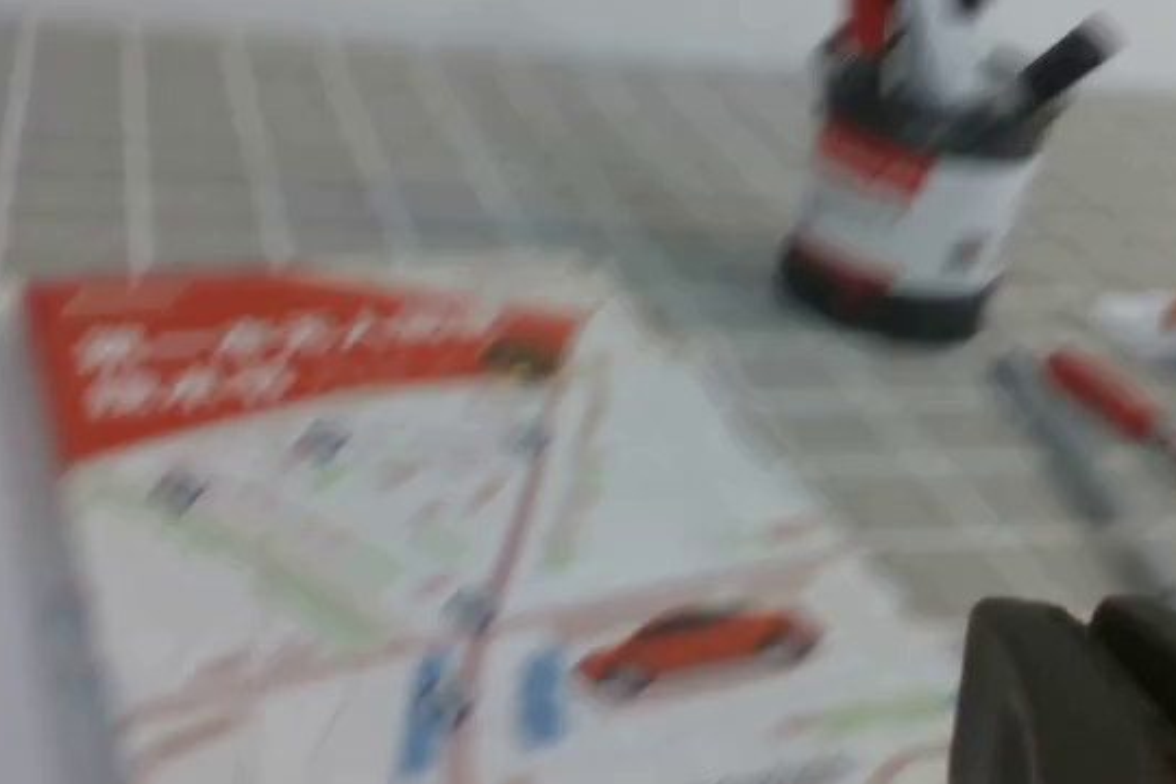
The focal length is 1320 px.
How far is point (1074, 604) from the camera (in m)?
0.371
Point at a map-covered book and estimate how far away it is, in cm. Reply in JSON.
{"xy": [475, 634], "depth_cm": 27.7}
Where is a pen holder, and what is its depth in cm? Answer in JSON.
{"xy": [915, 188], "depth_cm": 46.5}
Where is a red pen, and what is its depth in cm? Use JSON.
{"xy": [1085, 377], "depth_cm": 48.0}
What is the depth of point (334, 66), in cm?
67.4
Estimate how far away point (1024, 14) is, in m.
0.823
